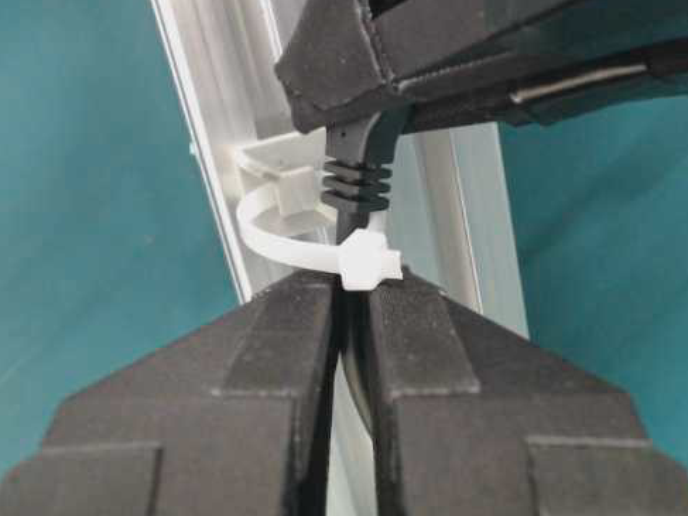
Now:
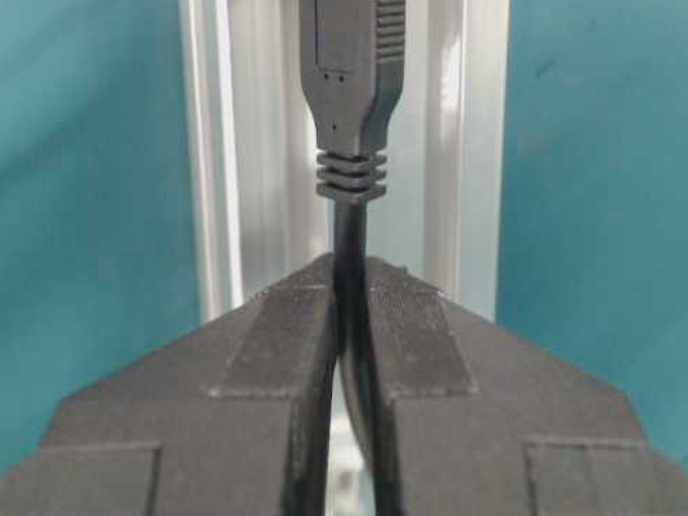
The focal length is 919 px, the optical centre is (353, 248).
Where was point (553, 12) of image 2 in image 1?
out of view
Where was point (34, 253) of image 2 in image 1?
out of view
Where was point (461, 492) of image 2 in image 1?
on the gripper
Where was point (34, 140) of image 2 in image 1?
out of view
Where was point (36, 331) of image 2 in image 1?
out of view
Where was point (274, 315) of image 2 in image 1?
on the gripper
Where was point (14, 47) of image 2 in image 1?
out of view
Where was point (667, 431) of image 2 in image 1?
out of view
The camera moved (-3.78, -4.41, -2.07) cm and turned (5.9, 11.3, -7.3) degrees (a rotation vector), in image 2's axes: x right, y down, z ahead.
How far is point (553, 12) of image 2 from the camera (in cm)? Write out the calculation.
Same point in image 1: out of view, so can't triangulate
Estimated depth ≈ 21.5 cm
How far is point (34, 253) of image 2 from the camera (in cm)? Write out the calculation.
Same point in image 1: out of view, so can't triangulate
Estimated depth ≈ 18.5 cm
